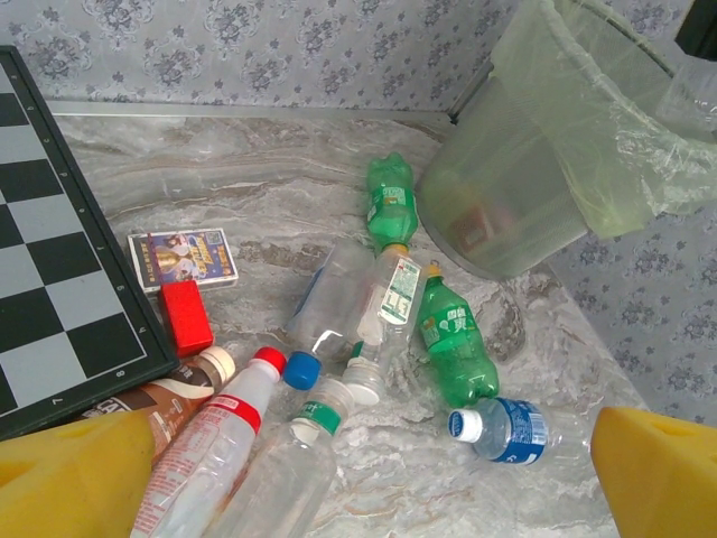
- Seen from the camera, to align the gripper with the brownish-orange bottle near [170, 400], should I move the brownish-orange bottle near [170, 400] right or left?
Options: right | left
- right
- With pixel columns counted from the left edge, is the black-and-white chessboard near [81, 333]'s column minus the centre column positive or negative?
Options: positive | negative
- negative
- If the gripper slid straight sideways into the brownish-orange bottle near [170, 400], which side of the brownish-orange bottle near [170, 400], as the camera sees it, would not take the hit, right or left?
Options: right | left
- left
